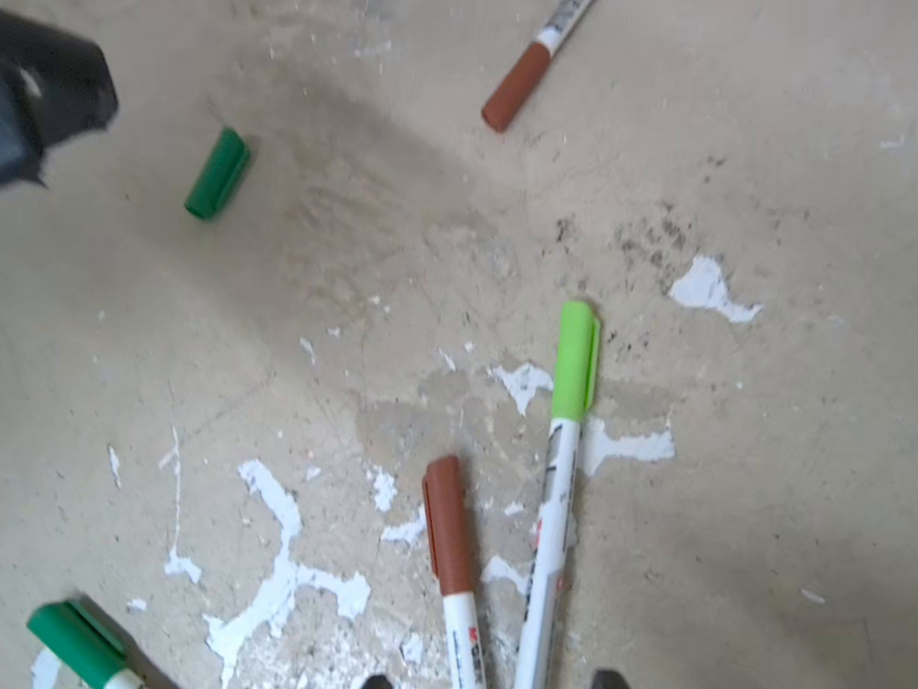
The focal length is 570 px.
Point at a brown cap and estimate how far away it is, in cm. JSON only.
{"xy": [449, 525], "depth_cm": 18.5}
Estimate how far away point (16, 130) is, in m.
0.092
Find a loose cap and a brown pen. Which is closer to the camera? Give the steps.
Loose cap: at (217, 174), depth ≈ 25.7 cm
Brown pen: at (472, 670), depth ≈ 17.2 cm
Depths: 17.2 < 25.7
Answer: brown pen
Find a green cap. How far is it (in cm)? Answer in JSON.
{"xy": [77, 638], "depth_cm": 19.6}
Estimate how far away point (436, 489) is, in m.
0.190
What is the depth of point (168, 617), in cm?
20.3
